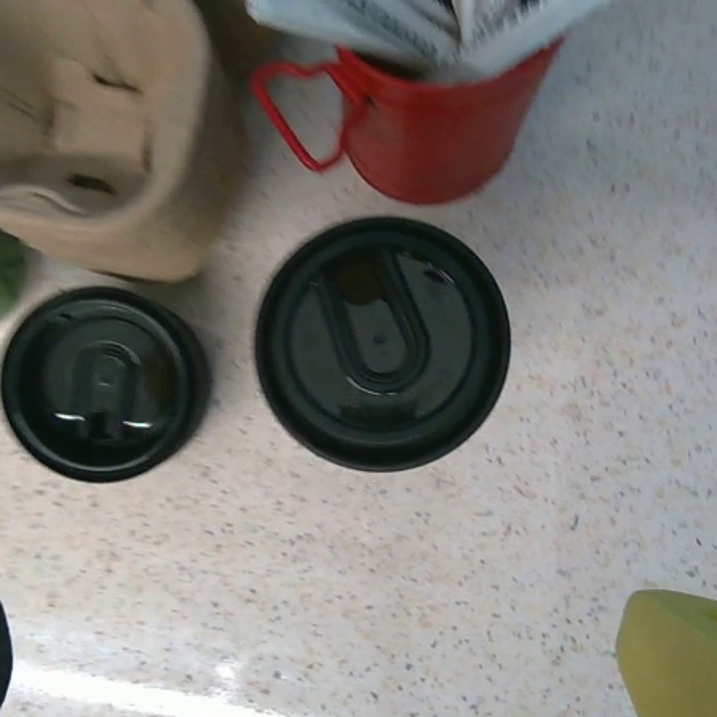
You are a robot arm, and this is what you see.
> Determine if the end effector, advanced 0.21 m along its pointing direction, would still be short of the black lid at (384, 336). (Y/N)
N
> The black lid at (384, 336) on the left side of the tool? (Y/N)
N
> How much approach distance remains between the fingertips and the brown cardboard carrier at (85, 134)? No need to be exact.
0.24 m
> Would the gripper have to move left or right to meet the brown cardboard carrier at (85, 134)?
Left
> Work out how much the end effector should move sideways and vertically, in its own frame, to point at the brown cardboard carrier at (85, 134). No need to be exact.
Left by 0.10 m, then up by 0.05 m
